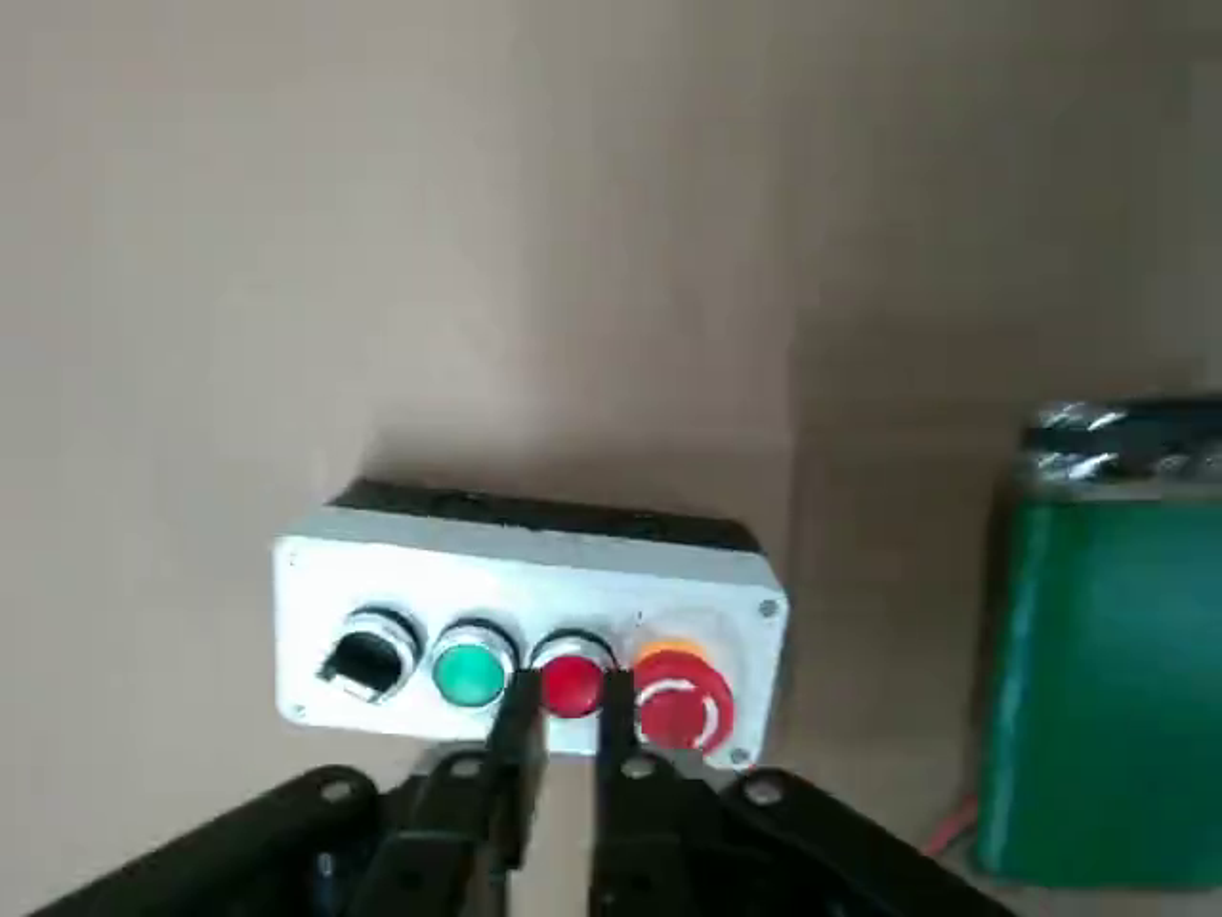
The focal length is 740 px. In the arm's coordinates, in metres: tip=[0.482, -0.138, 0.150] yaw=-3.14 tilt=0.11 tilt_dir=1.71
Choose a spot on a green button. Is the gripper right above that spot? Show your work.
Green button: pixel (468, 677)
Going straight down, the gripper lands at: (590, 547)
Error right in the picture ≈ -0.039 m
Error up in the picture ≈ -0.035 m
Picture right, in the arm's axes = (cos(yaw), sin(yaw)) = (cos(-3.14), sin(-3.14)) = (-1.000, -0.002)
Picture up, in the arm's axes = (-sin(yaw), cos(yaw)) = (0.002, -1.000)
Move = error right × picture right + error up × picture up = -0.039 × (-1.000, -0.002) + (-0.035) × (0.002, -1.000) = (0.039, 0.035) m
Goal = tip + move = (0.482, -0.138) + (0.039, 0.035) = (0.521, -0.103) m
Length of the move = √(0.039² + 0.035²) = 0.052 m
Lined up (within 0.02 m)? 0.052 ≥ 0.02, so no
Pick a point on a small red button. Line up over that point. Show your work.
Small red button: pixel (569, 677)
Going straight down, the gripper lands at: (590, 547)
Error right in the picture ≈ -0.007 m
Error up in the picture ≈ -0.035 m
Picture right, in the arm's axes = (cos(yaw), sin(yaw)) = (cos(-3.14), sin(-3.14)) = (-1.000, -0.002)
Picture up, in the arm's axes = (-sin(yaw), cos(yaw)) = (0.002, -1.000)
Move = error right × picture right + error up × picture up = -0.007 × (-1.000, -0.002) + (-0.035) × (0.002, -1.000) = (0.007, 0.035) m
Goal = tip + move = (0.482, -0.138) + (0.007, 0.035) = (0.489, -0.103) m
Length of the move = √(0.007² + 0.035²) = 0.036 m
Lined up before moving (within 0.02 m)? 0.036 ≥ 0.02, so no
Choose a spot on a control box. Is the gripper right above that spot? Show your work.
Control box: pixel (417, 593)
Going straight down, the gripper lands at: (590, 547)
Error right in the picture ≈ -0.057 m
Error up in the picture ≈ -0.011 m
Picture right, in the arm's axes = (cos(yaw), sin(yaw)) = (cos(-3.14), sin(-3.14)) = (-1.000, -0.002)
Picture up, in the arm's axes = (-sin(yaw), cos(yaw)) = (0.002, -1.000)
Move = error right × picture right + error up × picture up = -0.057 × (-1.000, -0.002) + (-0.011) × (0.002, -1.000) = (0.057, 0.011) m
Goal = tip + move = (0.482, -0.138) + (0.057, 0.011) = (0.539, -0.127) m
Length of the move = √(0.057² + 0.011²) = 0.058 m
Lined up (within 0.02 m)? 0.058 ≥ 0.02, so no
